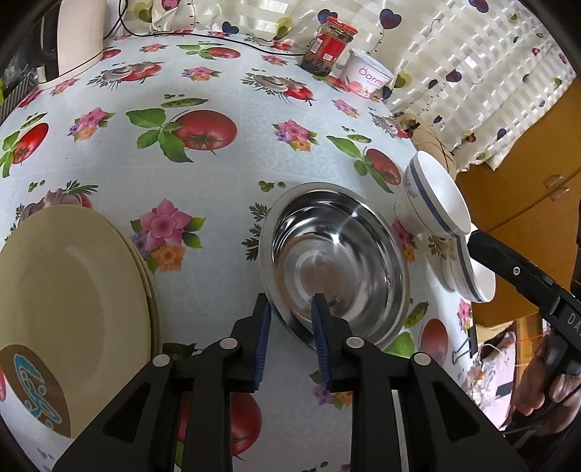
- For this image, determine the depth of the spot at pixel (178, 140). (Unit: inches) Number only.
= 7.0
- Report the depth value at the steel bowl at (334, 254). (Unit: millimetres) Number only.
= 170
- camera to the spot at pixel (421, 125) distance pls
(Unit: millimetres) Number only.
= 529
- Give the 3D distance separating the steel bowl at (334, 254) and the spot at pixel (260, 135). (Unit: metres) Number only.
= 0.148
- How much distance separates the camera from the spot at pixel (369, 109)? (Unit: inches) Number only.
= 14.8
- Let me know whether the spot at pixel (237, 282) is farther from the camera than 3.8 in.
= yes
